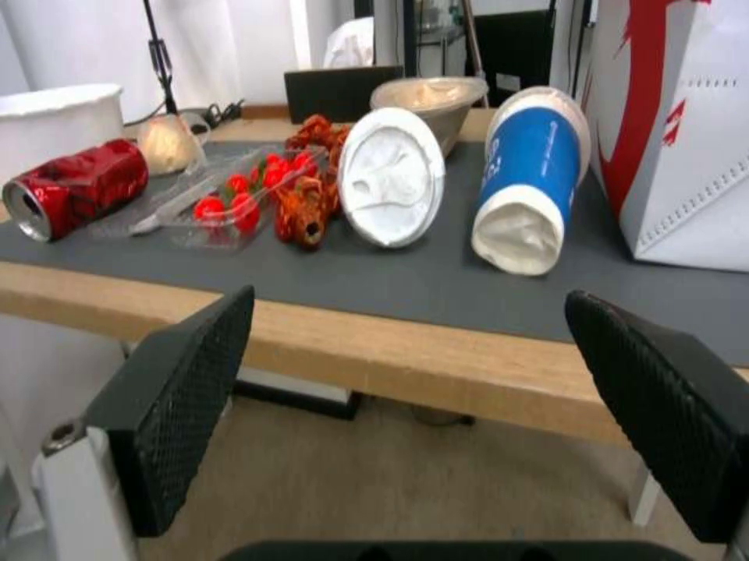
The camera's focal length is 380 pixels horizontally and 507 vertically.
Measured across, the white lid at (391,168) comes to 3.4 inches.
